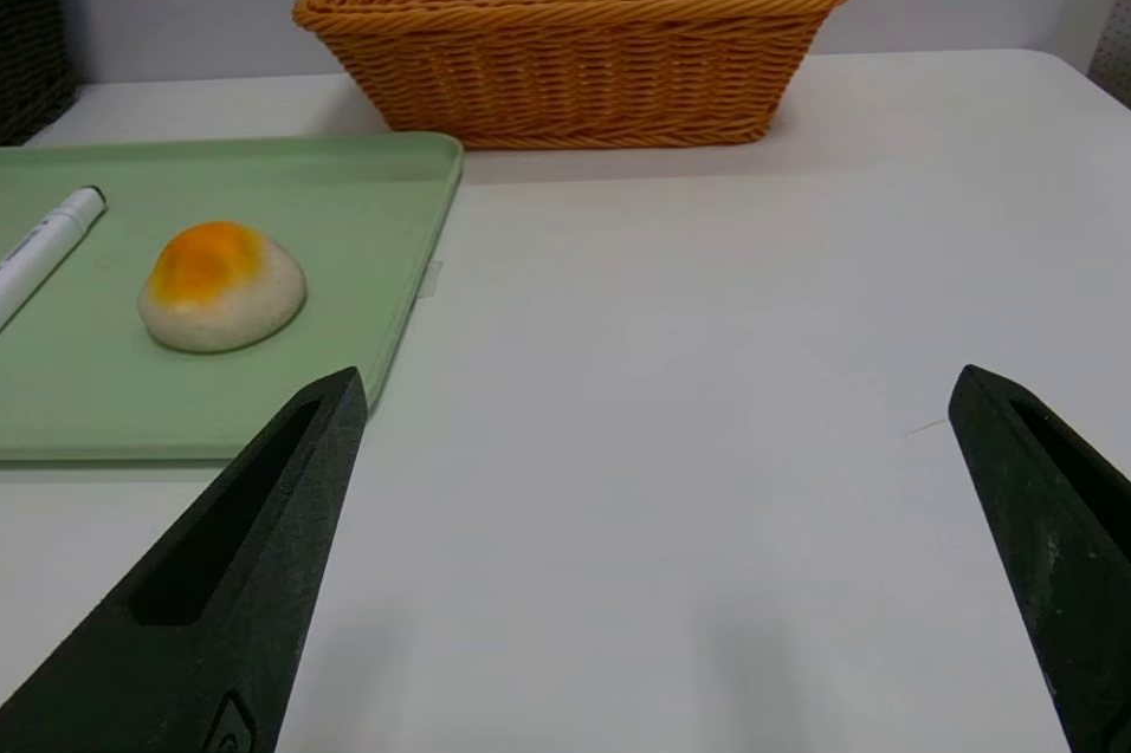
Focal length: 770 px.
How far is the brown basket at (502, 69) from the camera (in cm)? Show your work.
True size: about 23.9 cm
Edge pixels: (348, 70), (794, 70)
Size in pixels = 794 - 348 = 446 px
Depth = focal length * true size / size in pixels = 770 * 23.9 / 446 = 41.3 cm
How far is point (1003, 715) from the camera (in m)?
0.18
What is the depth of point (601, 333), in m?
0.31
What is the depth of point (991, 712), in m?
0.18
